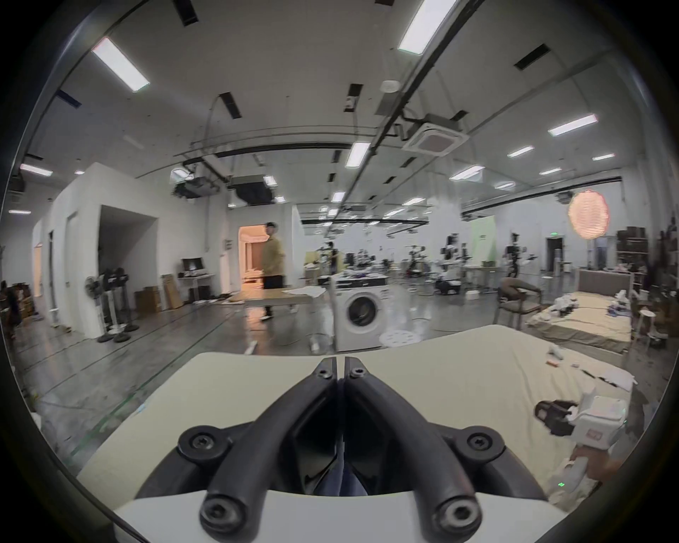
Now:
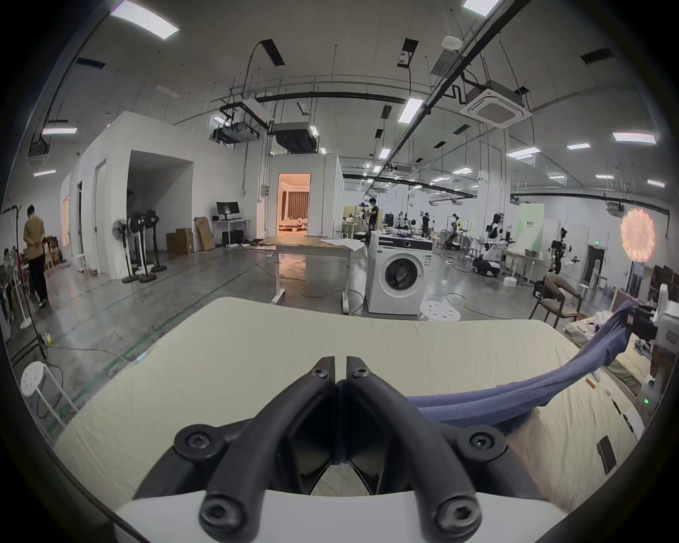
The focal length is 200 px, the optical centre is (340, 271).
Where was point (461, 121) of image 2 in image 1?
[407, 155]
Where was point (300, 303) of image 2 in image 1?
[272, 351]
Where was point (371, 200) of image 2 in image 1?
[330, 244]
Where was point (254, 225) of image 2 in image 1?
[219, 280]
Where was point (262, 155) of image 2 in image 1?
[222, 209]
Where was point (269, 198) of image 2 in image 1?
[232, 252]
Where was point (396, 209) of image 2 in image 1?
[356, 247]
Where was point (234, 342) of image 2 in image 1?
[220, 387]
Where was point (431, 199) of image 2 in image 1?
[388, 233]
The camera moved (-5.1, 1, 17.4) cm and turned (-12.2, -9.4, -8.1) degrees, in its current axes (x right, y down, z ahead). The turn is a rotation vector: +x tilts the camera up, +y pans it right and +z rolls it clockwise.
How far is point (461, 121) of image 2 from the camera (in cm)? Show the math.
Match in image 1: (407, 155)
Lens distortion: too large to triangulate
Depth by eye ≈ 517.9 cm
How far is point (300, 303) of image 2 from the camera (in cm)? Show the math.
Match in image 1: (272, 351)
Lens distortion: too large to triangulate
Depth by eye ≈ 223.9 cm
